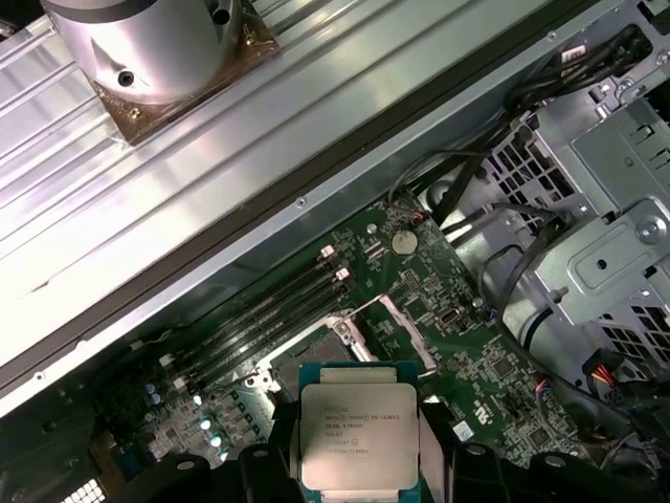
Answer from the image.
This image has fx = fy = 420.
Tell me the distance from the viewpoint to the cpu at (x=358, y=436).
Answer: 14.5 cm.
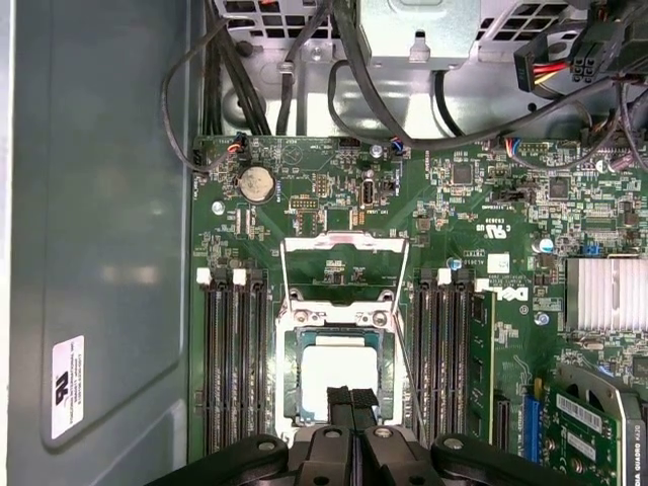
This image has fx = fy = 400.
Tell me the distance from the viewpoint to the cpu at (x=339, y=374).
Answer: 23.1 cm.
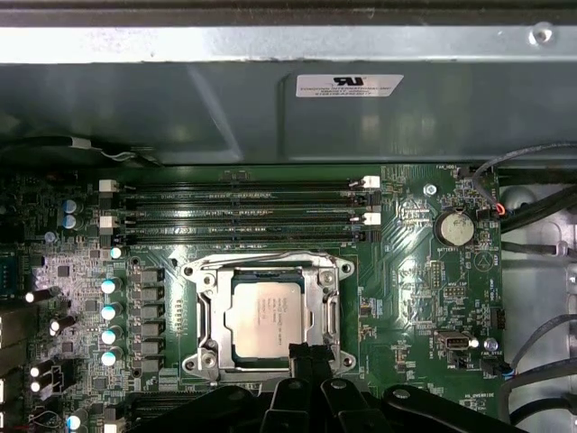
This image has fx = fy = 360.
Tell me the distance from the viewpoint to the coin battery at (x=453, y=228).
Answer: 21.1 cm.
